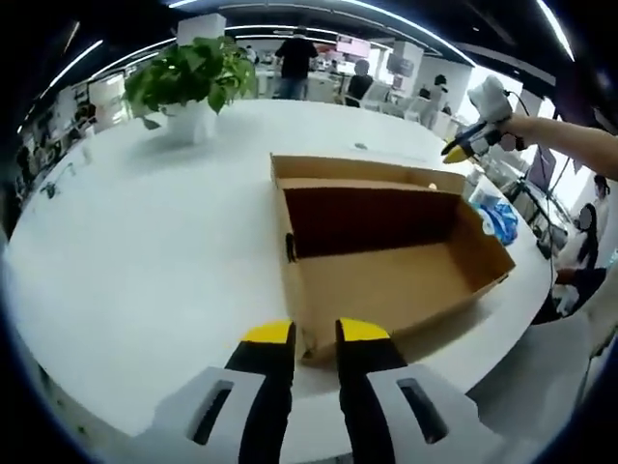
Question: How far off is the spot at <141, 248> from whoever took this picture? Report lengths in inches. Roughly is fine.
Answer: About 8 in from the camera.

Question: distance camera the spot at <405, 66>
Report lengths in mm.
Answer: Around 2493 mm.

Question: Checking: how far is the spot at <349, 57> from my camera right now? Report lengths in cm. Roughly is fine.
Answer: Estimated at 243 cm.

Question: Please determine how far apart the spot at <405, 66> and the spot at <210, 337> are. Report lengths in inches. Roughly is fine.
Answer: Roughly 164 in in a straight line.

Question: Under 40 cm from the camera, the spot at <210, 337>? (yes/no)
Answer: Yes

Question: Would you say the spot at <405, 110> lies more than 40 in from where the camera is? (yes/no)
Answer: Yes

